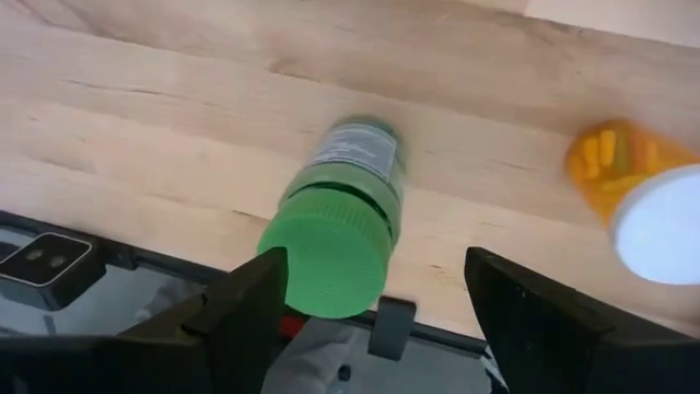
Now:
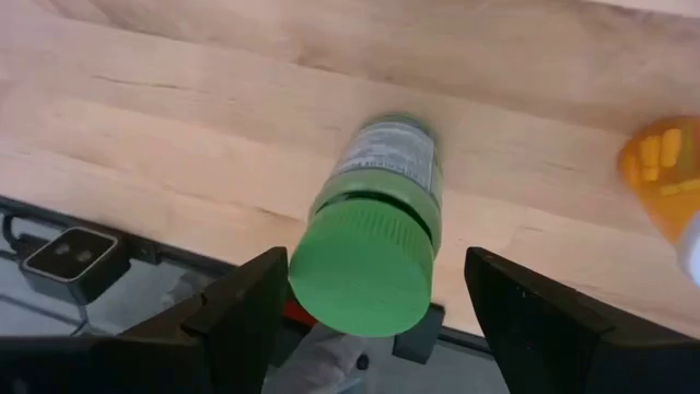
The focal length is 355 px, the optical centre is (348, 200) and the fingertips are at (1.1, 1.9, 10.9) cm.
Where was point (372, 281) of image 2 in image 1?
[334, 263]
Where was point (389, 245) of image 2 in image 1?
[350, 232]
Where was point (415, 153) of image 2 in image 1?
[377, 150]
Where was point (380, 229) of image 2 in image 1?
[342, 216]
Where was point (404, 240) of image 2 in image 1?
[363, 224]
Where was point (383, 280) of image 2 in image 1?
[344, 261]
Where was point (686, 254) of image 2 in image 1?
[614, 239]
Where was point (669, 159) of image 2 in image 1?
[607, 157]
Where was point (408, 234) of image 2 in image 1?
[368, 223]
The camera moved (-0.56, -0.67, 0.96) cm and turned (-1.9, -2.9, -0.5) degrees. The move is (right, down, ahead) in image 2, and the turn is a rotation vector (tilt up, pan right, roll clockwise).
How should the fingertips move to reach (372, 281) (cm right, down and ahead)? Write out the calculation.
In image 1: (334, 263)
Lens distortion: small
With the camera's turn undone = (334, 263) rotated by (1.9, 2.9, 0.5) degrees = (352, 251)
Parallax in y = 251 - 281 = -30 px
Pixels from centre = 251 - 200 = 51 px
Depth = (focal length · move down - pixels from centre · move ahead) / parallax = (355 · (-0.67) - 51 · 0.96) / (-30) = (-237.85 - 48.96) / (-30) = -286.81 / (-30) = 9.6 cm
Right of the camera = (x - centre x) · depth / focal length = (372 - 348) · 9.6 / 355 = 0.6 cm
Down from the camera = (y - centre y) · depth / focal length = (281 - 200) · 9.6 / 355 = 2.2 cm
From the fingertips = (right, down, depth) - fingertips = (0.6, 2.2, 9.6) - (1.1, 1.9, 10.9) = (-0.5, 0.3, -1.3) cm
Between the fingers? yes
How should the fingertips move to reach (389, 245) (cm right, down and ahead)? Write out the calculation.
In image 1: (350, 232)
Lens distortion: small
With the camera's turn undone = (350, 232) rotated by (1.9, 2.9, 0.5) degrees = (368, 220)
Parallax in y = 220 - 245 = -25 px
Pixels from centre = 220 - 200 = 20 px
Depth = (focal length · move down - pixels from centre · move ahead) / parallax = (355 · (-0.67) - 20 · 0.96) / (-25) = (-237.85 - 19.2) / (-25) = -257.05 / (-25) = 10.3 cm
Right of the camera = (x - centre x) · depth / focal length = (389 - 348) · 10.3 / 355 = 1.2 cm
Down from the camera = (y - centre y) · depth / focal length = (245 - 200) · 10.3 / 355 = 1.3 cm
From the fingertips = (right, down, depth) - fingertips = (1.2, 1.3, 10.3) - (1.1, 1.9, 10.9) = (0.1, -0.6, -0.6) cm
Between the fingers? yes
